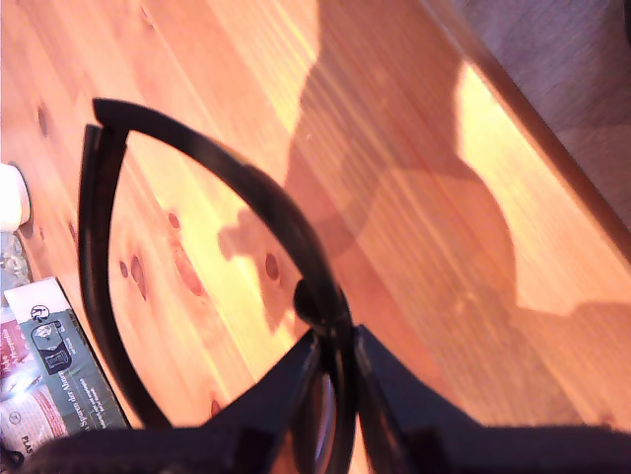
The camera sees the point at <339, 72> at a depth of 19 centimeters.
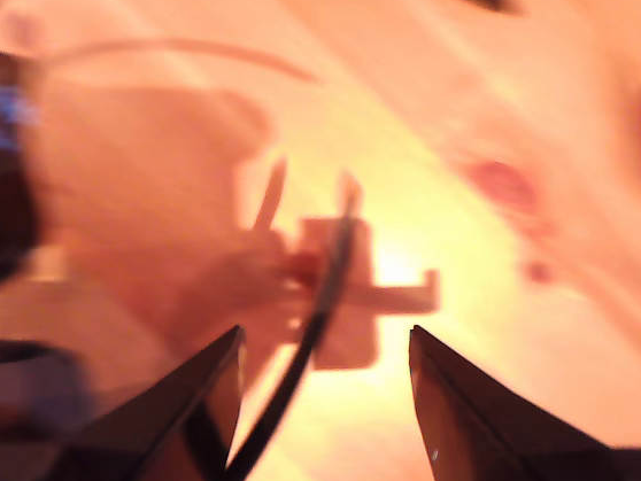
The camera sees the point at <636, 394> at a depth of 24 centimeters.
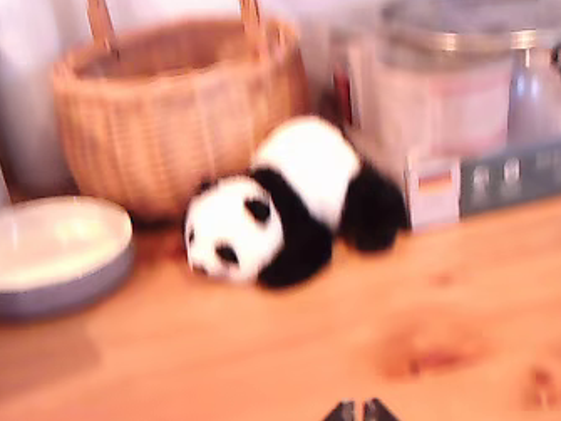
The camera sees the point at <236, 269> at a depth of 52 centimeters.
